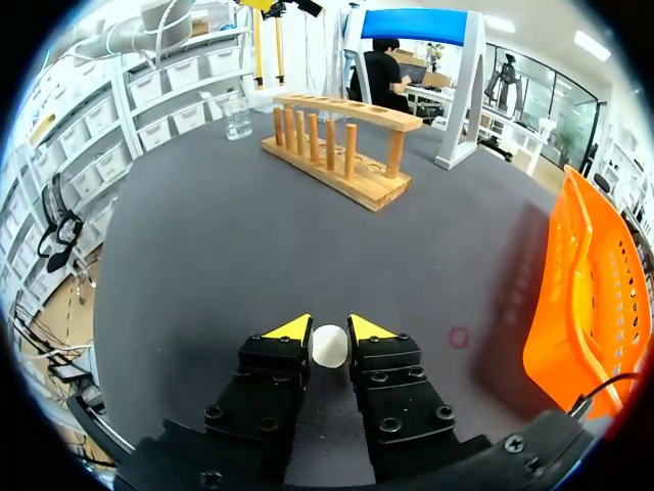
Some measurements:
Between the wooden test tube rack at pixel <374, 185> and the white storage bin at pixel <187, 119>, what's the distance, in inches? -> 70.7 inches
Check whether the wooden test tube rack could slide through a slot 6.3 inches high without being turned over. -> yes
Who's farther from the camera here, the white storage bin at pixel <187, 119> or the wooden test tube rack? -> the white storage bin
